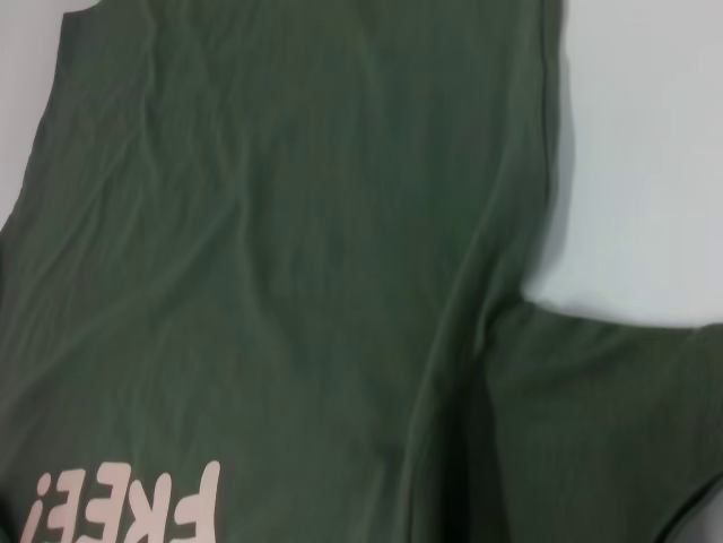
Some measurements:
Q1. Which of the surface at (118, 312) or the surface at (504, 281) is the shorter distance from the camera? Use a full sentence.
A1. Comparing how far the surface at (118, 312) and the surface at (504, 281) are from the camera, the nearer is the surface at (504, 281).

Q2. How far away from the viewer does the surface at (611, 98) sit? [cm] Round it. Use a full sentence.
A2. The estimated depth of the surface at (611, 98) from the camera is 27 centimeters.

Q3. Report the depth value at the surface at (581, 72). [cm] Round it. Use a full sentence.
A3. The z-distance from the camera to the surface at (581, 72) is 29 centimeters.

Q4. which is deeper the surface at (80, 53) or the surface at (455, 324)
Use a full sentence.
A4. Out of the surface at (80, 53) and the surface at (455, 324), the one further from the camera is the surface at (80, 53).

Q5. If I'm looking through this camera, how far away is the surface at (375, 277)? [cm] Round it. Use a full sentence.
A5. The surface at (375, 277) is at a depth of 31 centimeters.

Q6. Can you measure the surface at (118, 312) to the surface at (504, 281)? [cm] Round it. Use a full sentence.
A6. Between the surface at (118, 312) and the surface at (504, 281), the distance is 27 centimeters.

